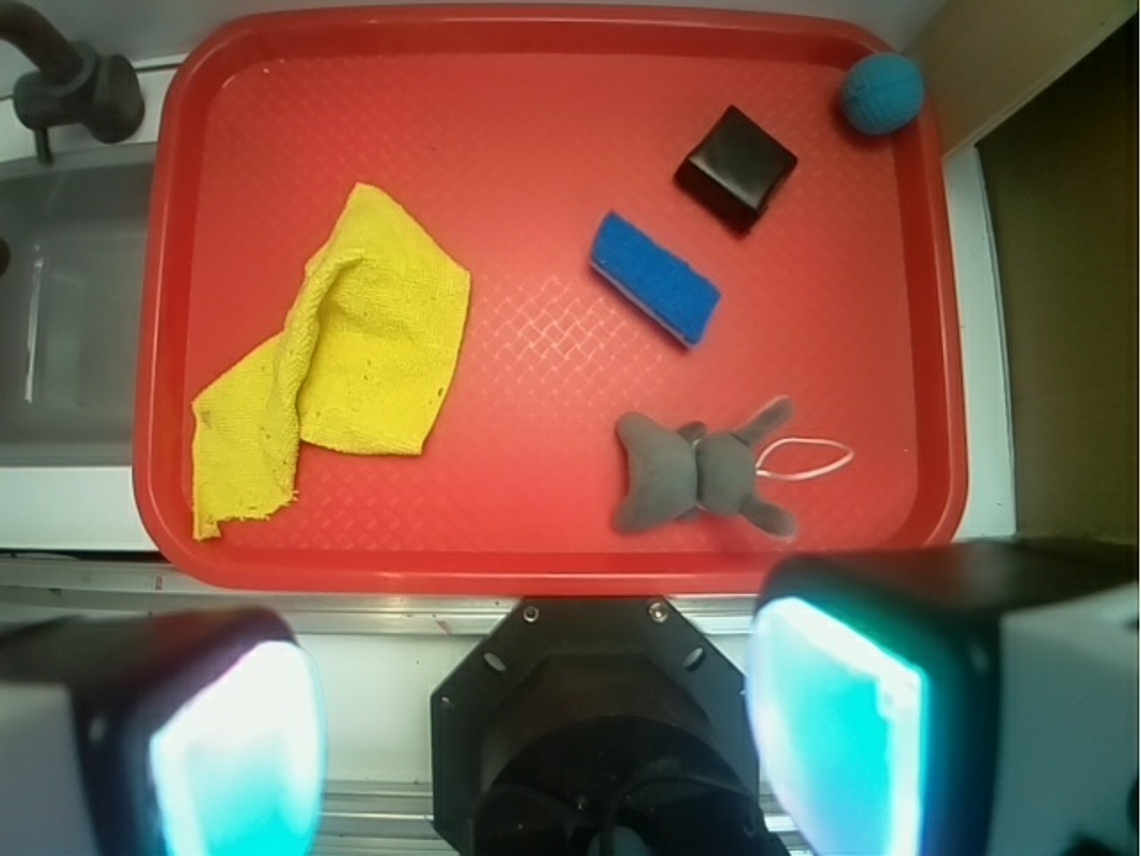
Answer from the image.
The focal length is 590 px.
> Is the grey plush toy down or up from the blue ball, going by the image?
down
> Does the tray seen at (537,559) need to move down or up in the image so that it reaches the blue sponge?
up
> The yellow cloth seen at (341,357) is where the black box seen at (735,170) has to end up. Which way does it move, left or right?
left
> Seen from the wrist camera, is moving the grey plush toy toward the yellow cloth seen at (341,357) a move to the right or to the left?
left
